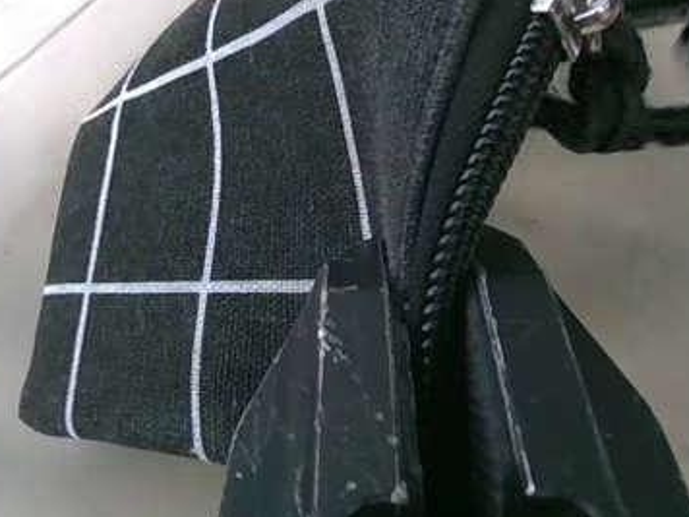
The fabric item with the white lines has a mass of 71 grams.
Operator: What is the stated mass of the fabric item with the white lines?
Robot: 71 grams
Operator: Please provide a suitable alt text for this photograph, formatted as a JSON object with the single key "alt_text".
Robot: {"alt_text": "A black fabric pouch with a white grid pattern and a zipper, seen close up between dark gripper fingers."}
Operator: Verify: the point at x=64, y=62 has smaller depth from the camera than the point at x=28, y=368.
Robot: no
Operator: What's the distance from my viewpoint to the grid pouch near x=250, y=239? (in centimetres)
Robot: approx. 12.2 cm
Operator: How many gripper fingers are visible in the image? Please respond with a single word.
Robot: Two
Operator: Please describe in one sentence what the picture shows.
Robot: The picture shows a close-up of a black fabric item with white crossing lines and a black zipper, positioned at two scuffed, dark gripper fingers above a pale surface.
Operator: Calculate the distance from the grid pouch near x=250, y=239 to the point at x=74, y=405. (in centimetres)
Robot: approx. 5.9 cm
